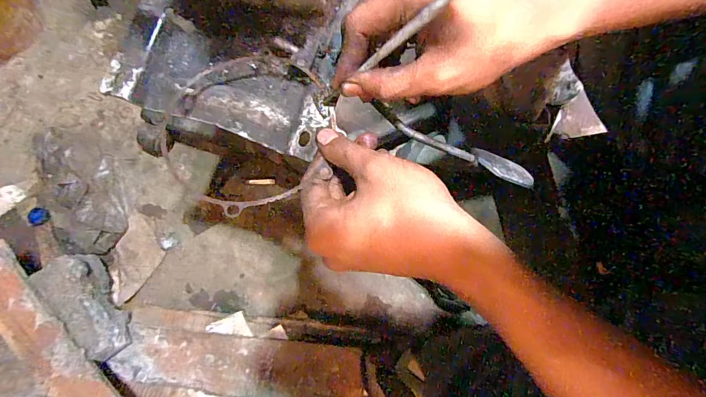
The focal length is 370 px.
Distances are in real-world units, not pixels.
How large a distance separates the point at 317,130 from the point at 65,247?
62.2 cm

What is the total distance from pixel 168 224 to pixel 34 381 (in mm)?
281

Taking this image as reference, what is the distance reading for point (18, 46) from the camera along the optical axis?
2.402 feet

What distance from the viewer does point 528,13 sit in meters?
0.223

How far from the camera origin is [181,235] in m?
0.668

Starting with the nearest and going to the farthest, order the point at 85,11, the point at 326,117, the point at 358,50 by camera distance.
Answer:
the point at 358,50 < the point at 326,117 < the point at 85,11

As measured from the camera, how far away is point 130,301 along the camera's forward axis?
2.045 feet

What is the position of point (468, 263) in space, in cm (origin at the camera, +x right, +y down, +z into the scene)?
(6.2, 3.5, 20.1)

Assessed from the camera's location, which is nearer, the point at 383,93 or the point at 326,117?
the point at 383,93

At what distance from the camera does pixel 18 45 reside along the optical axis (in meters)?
0.732

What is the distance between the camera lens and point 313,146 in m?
0.265

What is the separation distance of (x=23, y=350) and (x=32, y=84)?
0.510 metres

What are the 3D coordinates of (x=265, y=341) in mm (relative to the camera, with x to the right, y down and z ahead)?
(-139, 228, 593)

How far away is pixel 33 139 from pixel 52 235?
19.4cm

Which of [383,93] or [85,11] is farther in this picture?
[85,11]

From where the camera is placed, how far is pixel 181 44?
0.305 meters

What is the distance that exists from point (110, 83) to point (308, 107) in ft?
0.510

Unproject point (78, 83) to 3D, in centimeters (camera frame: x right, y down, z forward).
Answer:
(-53.9, -22.5, 72.9)

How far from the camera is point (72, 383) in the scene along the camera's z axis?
1.633ft

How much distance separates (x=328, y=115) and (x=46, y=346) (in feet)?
1.782

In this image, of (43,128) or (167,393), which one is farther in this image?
(43,128)

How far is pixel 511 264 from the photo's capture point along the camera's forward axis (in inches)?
7.70

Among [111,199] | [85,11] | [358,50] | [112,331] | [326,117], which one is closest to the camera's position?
[358,50]
